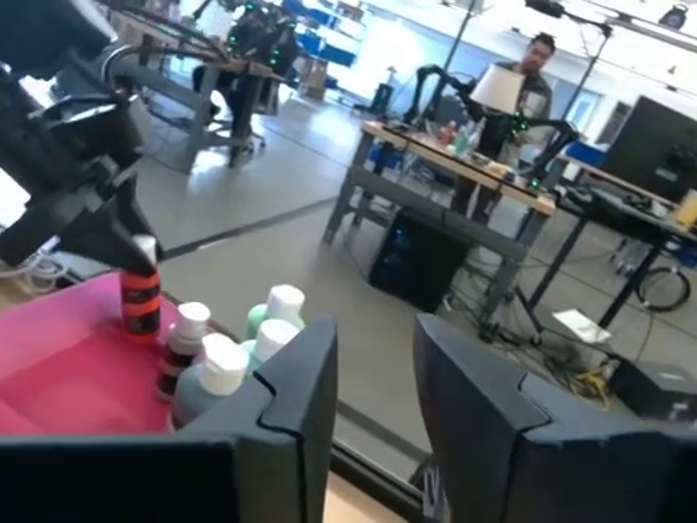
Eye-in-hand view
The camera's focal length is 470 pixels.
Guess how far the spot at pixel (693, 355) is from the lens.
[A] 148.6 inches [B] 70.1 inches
[A] 148.6 inches
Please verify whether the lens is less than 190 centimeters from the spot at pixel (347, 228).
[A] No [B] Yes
[A] No
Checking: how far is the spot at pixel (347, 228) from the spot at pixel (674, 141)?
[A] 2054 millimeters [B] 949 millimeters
[A] 2054 millimeters
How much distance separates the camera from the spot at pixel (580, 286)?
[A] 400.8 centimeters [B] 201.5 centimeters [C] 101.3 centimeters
[A] 400.8 centimeters
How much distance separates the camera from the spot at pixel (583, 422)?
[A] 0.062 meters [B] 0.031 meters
[A] 0.062 meters
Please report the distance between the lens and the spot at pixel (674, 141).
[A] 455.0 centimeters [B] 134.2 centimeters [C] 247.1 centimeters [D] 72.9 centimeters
[C] 247.1 centimeters
